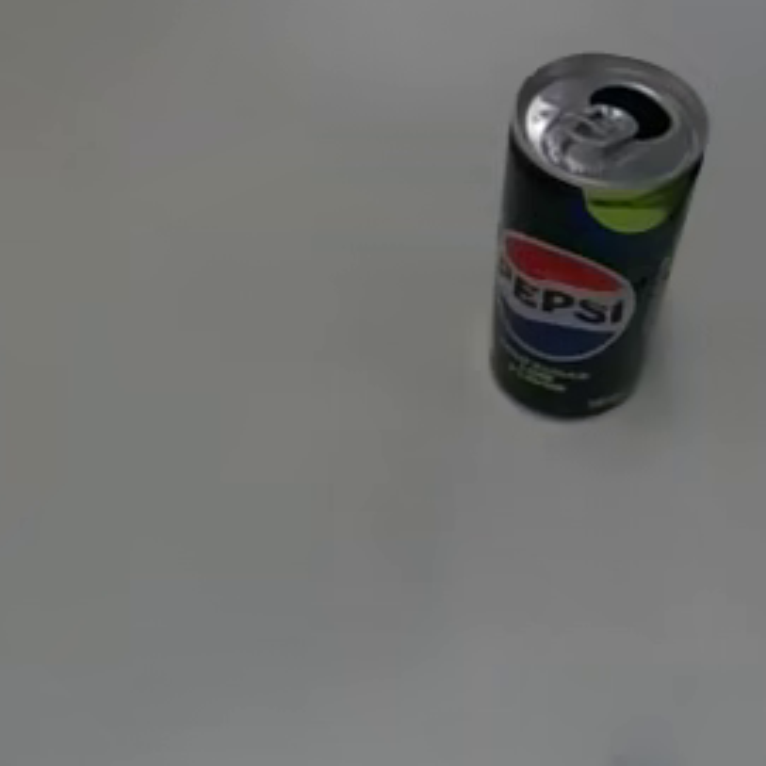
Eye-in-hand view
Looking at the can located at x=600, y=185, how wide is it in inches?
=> 1.9 inches.
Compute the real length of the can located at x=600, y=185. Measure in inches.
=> 4.3 inches.
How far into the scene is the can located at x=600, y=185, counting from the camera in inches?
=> 11.0 inches.
